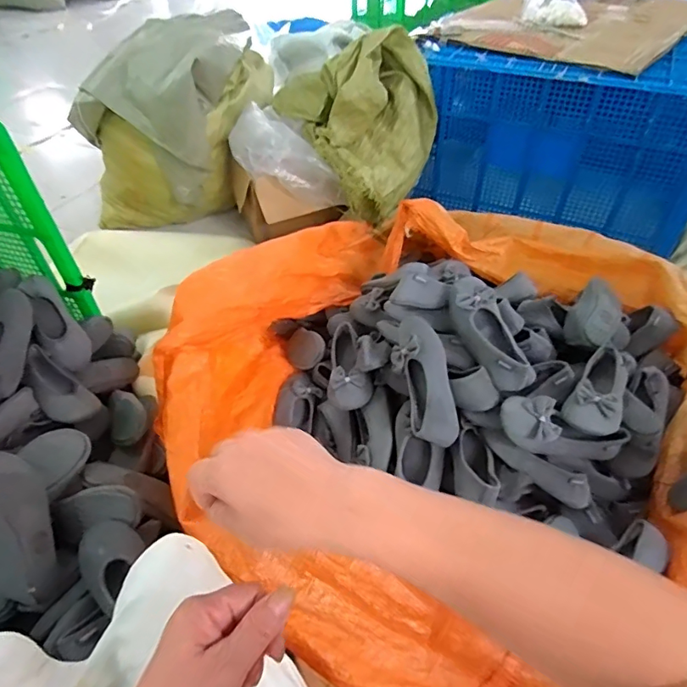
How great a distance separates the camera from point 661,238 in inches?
62.27

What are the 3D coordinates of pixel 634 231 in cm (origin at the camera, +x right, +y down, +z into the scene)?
(95.8, -36.7, 160.2)

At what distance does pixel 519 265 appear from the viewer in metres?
1.30

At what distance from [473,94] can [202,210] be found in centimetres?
99.7

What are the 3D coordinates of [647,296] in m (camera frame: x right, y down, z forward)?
(0.722, -0.112, 1.157)

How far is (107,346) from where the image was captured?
1.17 meters

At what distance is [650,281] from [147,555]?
1182mm

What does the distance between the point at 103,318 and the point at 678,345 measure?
133.9cm

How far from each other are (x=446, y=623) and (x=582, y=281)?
2.850 feet

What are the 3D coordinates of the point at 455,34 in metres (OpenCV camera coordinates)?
(0.382, -1.051, 1.656)

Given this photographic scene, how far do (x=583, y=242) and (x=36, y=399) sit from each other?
4.414ft

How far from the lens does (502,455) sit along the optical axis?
915 mm

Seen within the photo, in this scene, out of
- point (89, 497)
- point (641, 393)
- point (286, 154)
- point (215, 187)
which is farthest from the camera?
point (215, 187)

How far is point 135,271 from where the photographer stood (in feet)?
5.35

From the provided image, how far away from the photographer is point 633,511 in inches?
38.49

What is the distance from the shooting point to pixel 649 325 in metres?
1.11

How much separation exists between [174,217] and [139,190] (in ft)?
0.47

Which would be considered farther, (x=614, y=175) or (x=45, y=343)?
(x=614, y=175)

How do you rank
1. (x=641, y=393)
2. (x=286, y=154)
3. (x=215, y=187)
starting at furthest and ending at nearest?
1. (x=215, y=187)
2. (x=286, y=154)
3. (x=641, y=393)

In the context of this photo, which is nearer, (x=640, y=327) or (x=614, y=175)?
(x=640, y=327)

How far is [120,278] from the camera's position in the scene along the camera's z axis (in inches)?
62.95

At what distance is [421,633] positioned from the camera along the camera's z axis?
0.76 meters

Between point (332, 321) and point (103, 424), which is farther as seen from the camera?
point (332, 321)
